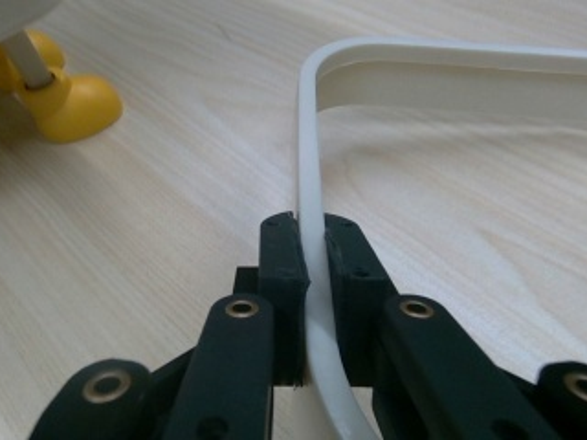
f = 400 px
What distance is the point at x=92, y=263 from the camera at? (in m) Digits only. 0.167
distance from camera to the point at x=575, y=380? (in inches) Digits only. 2.2
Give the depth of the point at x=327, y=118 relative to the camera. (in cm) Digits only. 21.3
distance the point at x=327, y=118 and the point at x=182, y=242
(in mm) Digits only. 101
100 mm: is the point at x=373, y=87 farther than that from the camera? Yep.
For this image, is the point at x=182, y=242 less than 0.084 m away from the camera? Nope.
